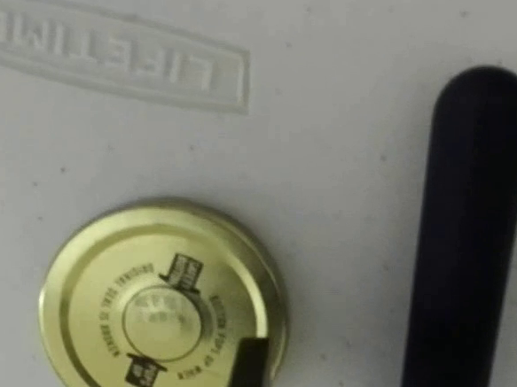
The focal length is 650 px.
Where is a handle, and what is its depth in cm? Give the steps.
Pixel: (465, 252)
Edge pixels: (412, 281), (505, 295)
Size in the image = √((505 − 412)² + (295 − 281)²) = 94 px
Real size ≈ 2.3 cm
Distance = focal length × real size ÷ size in the image = 650 × 2.3 ÷ 94 = 15.9 cm
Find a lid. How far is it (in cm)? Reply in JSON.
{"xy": [154, 309], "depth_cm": 17.2}
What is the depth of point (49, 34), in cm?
16.3
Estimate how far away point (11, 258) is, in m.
0.178
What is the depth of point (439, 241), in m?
0.158
